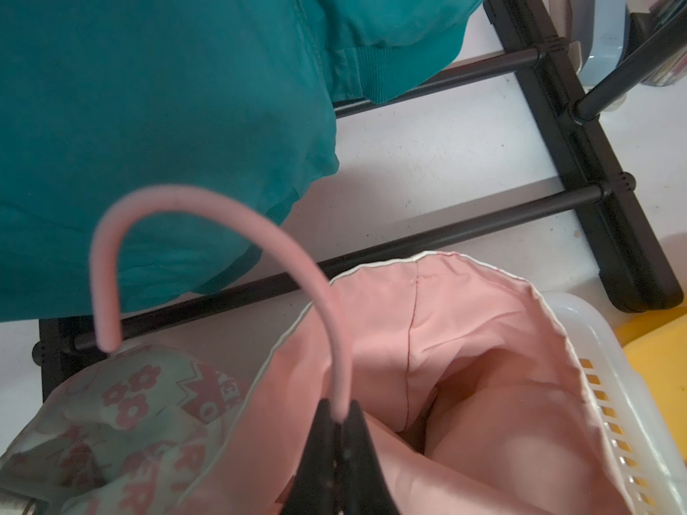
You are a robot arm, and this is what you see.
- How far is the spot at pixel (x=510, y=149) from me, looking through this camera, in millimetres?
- 337 millimetres
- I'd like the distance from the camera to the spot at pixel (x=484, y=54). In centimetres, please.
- 35.7 centimetres
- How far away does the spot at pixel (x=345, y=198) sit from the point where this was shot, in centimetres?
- 31.5 centimetres
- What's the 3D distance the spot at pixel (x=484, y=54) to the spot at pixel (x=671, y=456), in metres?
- 0.391 metres
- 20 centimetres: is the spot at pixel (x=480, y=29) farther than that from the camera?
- Yes
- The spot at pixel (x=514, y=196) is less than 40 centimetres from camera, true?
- Yes
